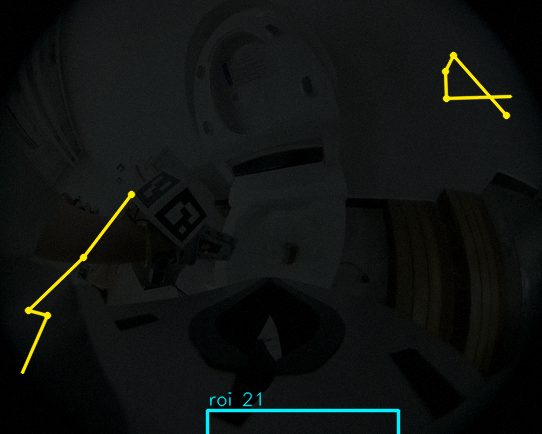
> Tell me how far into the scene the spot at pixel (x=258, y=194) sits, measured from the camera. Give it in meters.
0.432
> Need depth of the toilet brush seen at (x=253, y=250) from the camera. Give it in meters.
0.507
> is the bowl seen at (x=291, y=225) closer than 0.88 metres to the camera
yes
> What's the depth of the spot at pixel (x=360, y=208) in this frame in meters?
0.688
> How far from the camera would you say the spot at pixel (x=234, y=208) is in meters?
0.496
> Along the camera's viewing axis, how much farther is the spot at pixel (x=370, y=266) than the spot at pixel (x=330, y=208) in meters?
0.172
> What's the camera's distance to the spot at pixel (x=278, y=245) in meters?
0.575
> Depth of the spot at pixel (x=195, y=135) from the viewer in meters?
0.602
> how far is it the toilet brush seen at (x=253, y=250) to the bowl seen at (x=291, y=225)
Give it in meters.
0.188
